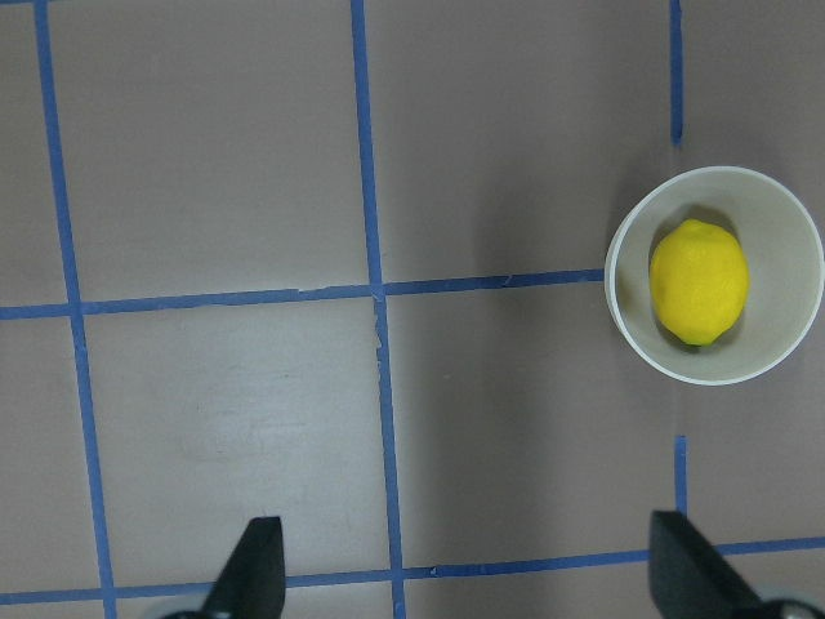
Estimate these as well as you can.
For the TCP to aim directly at the bowl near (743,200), the required in-plane correction is 23 cm right and 11 cm up.
The distance from the fingertips to the lemon is 34 cm.
Along where the gripper points, the separation between its tips and the bowl is 29 cm.
